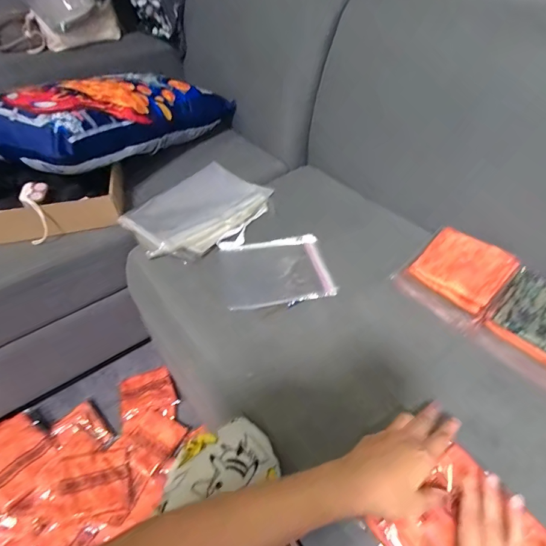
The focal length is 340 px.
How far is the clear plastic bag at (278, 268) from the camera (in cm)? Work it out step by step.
Edge pixels: (220, 273), (330, 273)
Actual size ≈ 19.2 cm
Apparent size = 330 - 220 = 110 px
Distance from the camera = focal length × actual size / apparent size = 340 × 19.2 / 110 = 59.3 cm
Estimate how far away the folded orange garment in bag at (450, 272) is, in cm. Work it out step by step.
Edge pixels: (403, 268), (487, 321)
Actual size ≈ 16.1 cm
Apparent size = √((487 - 403)² + (321 - 268)²) = 99 px
Distance from the camera = focal length × actual size / apparent size = 340 × 16.1 / 99 = 55.3 cm
